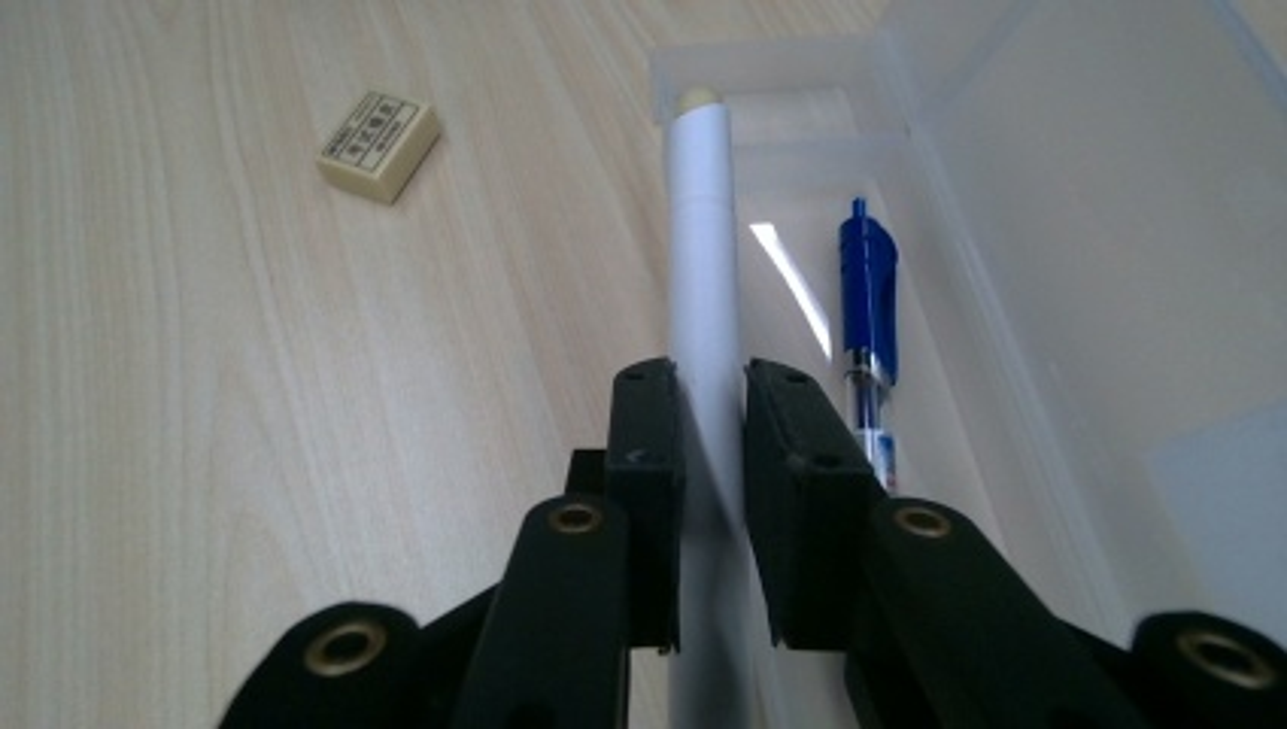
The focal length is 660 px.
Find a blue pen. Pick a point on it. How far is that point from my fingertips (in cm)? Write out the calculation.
Where the fingertips would meet: at (694, 403), depth ≈ 11.2 cm
Blue pen: at (869, 250), depth ≈ 18.6 cm
Ahead = object depth − fingertip depth = 18.6 − 11.2 = 7.4 cm
Right of the fingertips ≈ 5.5 cm
Down from the fingertips ≈ -3.9 cm
Distance = √(ahead² + right² + down²) = √(7.4² + 5.5² + (-3.9)²) = 10.0 cm
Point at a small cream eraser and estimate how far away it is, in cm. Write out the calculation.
Position in the image: (371, 153)
Edges: (348, 190), (406, 102)
Span in the image = √((406 − 348)² + (190 − 102)²) = 105 px
Actual span ≈ 3.2 cm
Depth = focal length × actual span ÷ span in the image = 660 × 3.2 ÷ 105 = 20.1 cm
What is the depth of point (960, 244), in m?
0.182
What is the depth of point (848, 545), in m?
0.067
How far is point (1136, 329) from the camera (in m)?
0.135
